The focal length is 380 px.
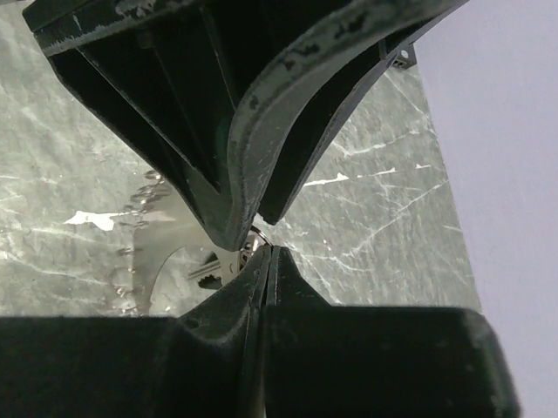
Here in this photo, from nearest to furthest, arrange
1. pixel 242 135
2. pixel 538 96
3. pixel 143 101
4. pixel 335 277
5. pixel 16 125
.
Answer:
1. pixel 242 135
2. pixel 143 101
3. pixel 16 125
4. pixel 335 277
5. pixel 538 96

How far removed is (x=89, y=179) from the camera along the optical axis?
11.60 inches

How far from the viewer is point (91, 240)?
0.944 feet

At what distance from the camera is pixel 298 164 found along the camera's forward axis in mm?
121

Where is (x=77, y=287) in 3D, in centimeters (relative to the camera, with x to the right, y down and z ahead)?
(-14.6, 5.7, 27.6)

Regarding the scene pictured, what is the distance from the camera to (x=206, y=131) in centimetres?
9.9

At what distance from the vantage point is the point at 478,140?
0.622 metres

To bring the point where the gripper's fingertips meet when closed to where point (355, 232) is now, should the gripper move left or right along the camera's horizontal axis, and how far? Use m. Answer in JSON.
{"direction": "right", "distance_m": 0.099}

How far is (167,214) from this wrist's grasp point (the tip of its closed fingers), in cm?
19.6

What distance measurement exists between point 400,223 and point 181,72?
0.500 metres

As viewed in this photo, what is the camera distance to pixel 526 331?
0.607 meters

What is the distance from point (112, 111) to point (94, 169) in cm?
21.5

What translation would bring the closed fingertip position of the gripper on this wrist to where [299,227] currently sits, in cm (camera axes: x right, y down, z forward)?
(2.5, 0.3, 27.2)

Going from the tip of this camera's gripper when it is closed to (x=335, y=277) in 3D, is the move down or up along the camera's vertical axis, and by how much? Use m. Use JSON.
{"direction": "down", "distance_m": 0.062}

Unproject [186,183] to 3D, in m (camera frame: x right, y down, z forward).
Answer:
(-0.031, -0.009, 0.126)

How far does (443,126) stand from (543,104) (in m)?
0.154

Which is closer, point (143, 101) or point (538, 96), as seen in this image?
point (143, 101)

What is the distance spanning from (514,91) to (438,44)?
15.5 centimetres

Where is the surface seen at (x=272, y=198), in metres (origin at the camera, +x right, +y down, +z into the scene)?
(-0.002, -0.004, 0.140)

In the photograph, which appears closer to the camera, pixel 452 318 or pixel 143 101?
pixel 452 318

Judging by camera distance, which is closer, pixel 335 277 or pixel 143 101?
pixel 143 101

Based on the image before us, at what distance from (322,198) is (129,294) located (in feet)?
0.793

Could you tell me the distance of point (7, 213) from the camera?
258 millimetres

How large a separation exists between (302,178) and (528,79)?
0.594m

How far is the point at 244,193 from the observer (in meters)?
0.098

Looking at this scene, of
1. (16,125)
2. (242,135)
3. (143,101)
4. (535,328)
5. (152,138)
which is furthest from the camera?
(535,328)

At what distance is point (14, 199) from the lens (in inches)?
10.32
